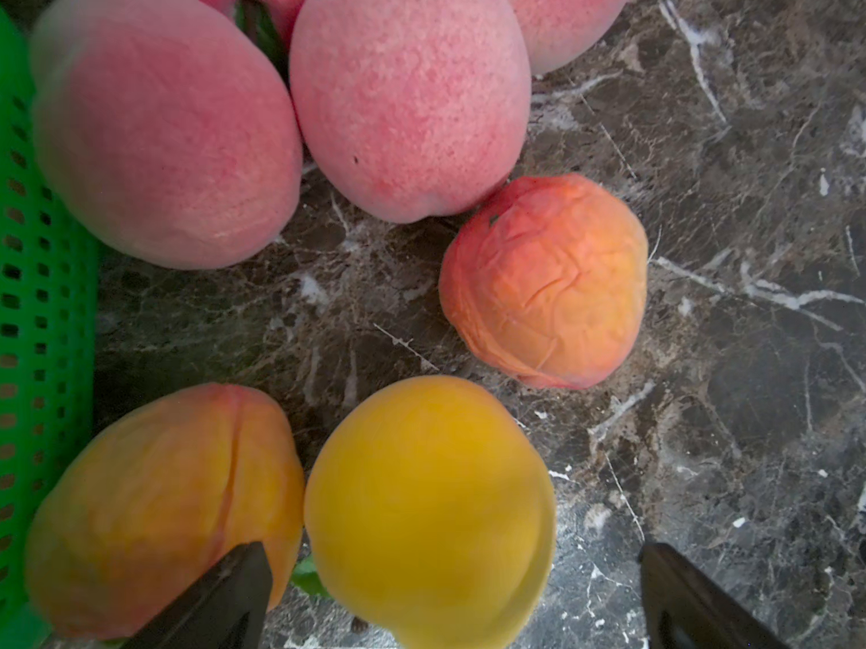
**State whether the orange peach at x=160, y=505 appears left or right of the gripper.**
Hmm, left.

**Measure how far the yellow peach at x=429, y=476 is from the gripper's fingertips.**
The yellow peach at x=429, y=476 is 0.020 m away.

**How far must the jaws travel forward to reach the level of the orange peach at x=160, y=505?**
Still 0.008 m.

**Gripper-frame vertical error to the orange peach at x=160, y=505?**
0.009 m up in the tool frame.

